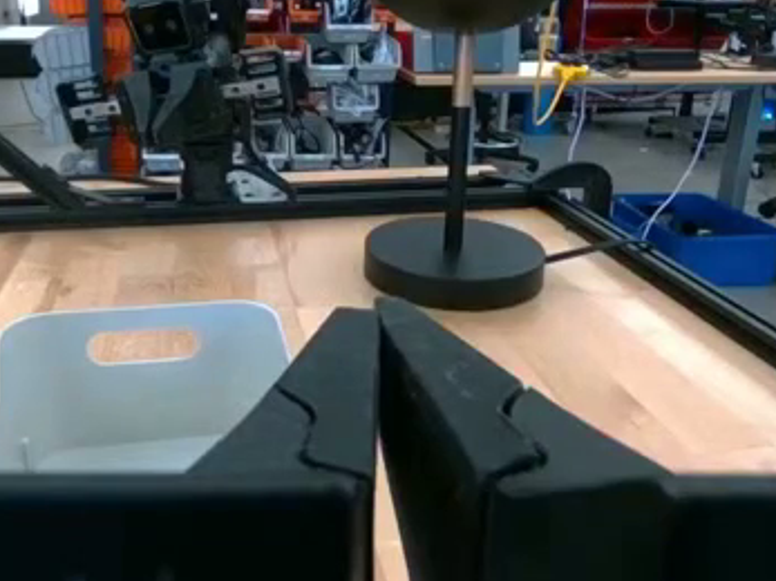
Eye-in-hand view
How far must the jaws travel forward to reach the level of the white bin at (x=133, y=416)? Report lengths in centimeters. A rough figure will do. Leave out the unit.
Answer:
23
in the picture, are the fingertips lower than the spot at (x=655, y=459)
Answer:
no
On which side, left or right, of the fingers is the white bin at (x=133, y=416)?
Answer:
left
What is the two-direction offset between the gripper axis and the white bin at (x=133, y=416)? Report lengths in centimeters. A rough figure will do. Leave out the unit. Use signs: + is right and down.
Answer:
-10, 19
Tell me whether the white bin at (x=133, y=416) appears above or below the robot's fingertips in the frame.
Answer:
below
